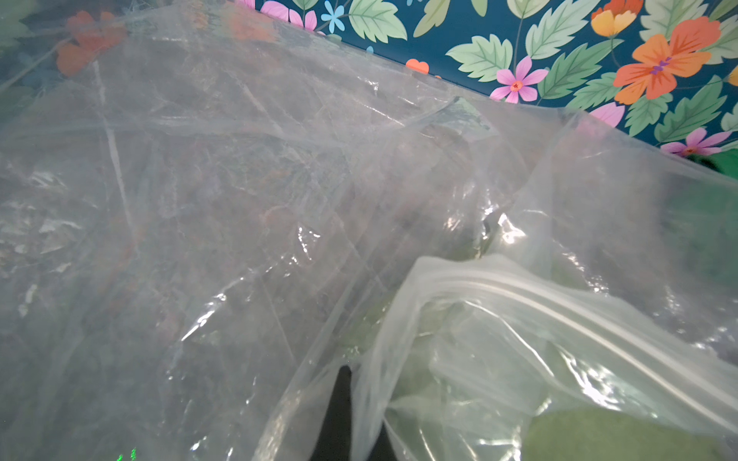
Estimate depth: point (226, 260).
Approximately 18.2 cm.

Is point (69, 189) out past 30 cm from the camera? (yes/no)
No.

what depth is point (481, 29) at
Approximately 30.3 cm.

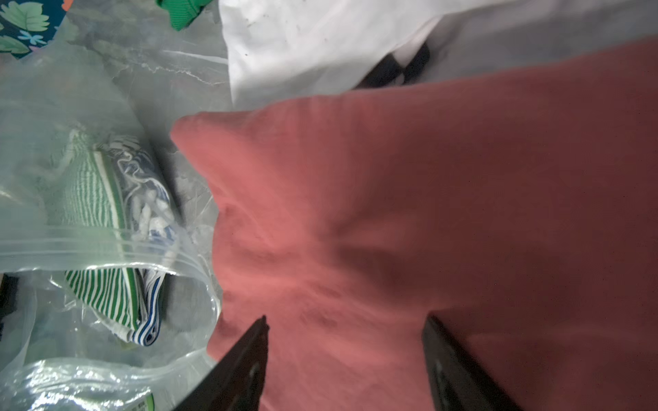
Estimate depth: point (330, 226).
Approximately 10.5 cm.

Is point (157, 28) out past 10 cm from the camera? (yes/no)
Yes.

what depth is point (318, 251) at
Approximately 11.0 cm.

